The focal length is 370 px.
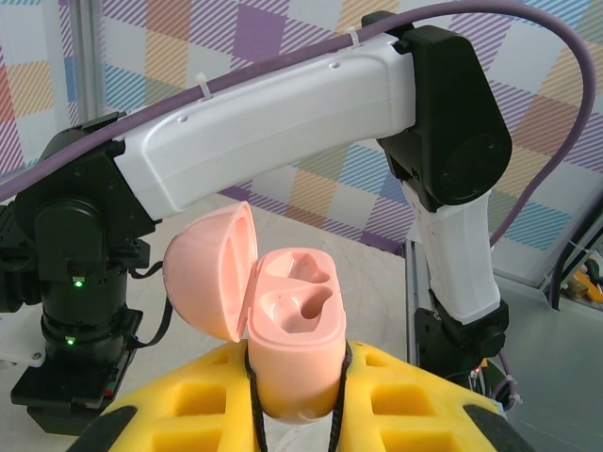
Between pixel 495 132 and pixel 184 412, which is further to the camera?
pixel 495 132

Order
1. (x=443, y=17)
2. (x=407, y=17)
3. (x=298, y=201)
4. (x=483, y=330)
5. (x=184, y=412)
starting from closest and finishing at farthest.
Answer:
(x=184, y=412) → (x=407, y=17) → (x=483, y=330) → (x=443, y=17) → (x=298, y=201)

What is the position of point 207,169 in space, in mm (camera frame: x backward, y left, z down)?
(-224, 53, -35)

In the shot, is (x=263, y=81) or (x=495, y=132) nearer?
(x=263, y=81)

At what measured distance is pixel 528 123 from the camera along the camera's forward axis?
0.626 meters

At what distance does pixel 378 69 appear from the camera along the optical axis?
212mm

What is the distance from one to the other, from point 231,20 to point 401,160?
53.4 centimetres

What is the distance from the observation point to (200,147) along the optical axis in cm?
21.5

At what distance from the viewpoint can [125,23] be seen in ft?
2.312

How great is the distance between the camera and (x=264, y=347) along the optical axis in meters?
0.068

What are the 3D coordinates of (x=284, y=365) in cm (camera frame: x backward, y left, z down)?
(-6.8, 0.2, 2.6)

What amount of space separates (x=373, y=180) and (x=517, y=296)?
1.183ft

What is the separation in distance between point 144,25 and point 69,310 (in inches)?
25.30

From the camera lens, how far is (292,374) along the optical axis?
6.9 centimetres

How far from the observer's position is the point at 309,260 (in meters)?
0.101

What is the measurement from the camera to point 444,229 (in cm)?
31.0

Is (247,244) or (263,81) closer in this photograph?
(247,244)

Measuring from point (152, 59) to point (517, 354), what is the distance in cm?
84.5

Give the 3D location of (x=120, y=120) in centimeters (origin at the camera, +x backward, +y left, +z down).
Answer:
(-21.1, 10.1, -6.2)

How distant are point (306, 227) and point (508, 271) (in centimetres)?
43.9

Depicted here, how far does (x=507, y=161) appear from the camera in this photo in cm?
25.6

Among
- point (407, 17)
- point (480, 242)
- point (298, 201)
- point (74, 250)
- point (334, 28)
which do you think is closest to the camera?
point (74, 250)

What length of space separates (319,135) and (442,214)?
13.0cm
